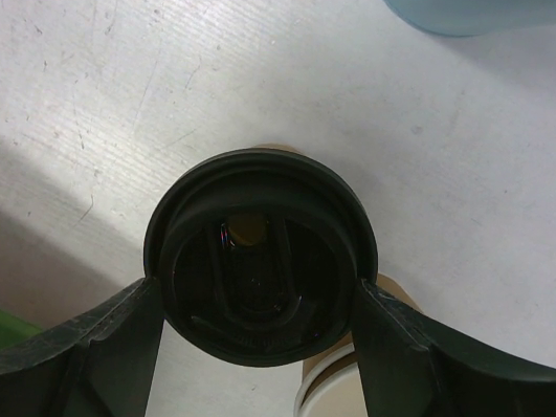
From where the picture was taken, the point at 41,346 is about 7.9 cm away.
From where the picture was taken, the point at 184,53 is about 22.0 cm away.
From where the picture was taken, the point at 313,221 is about 13.5 cm away.
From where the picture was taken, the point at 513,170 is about 24.5 cm away.
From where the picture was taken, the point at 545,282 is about 27.0 cm away.
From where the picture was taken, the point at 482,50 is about 22.3 cm away.
